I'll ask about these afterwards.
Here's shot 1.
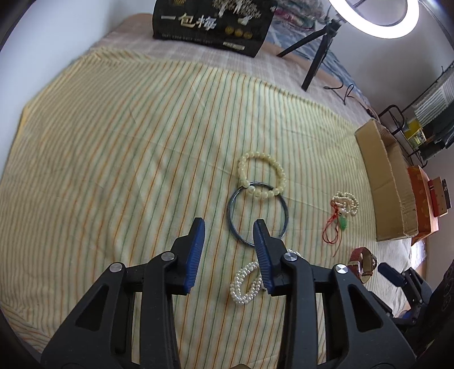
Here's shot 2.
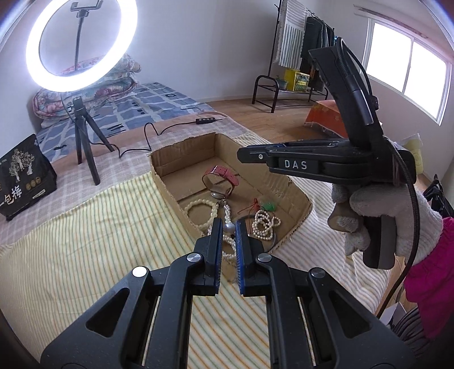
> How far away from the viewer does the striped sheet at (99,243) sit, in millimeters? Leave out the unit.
210
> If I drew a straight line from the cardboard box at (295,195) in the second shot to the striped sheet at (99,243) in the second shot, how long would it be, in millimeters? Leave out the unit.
334
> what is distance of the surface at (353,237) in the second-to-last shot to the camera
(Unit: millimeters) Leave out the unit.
203
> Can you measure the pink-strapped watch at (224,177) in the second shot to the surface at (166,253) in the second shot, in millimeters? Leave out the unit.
148
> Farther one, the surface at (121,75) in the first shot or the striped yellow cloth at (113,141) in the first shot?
surface at (121,75) in the first shot
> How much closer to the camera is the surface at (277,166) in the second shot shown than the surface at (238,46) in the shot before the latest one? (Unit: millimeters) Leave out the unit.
146
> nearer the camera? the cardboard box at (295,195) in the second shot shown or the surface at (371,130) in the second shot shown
surface at (371,130) in the second shot shown
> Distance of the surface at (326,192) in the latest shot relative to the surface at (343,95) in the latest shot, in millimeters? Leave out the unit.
324
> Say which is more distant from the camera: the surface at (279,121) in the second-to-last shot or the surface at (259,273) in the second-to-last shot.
surface at (279,121) in the second-to-last shot
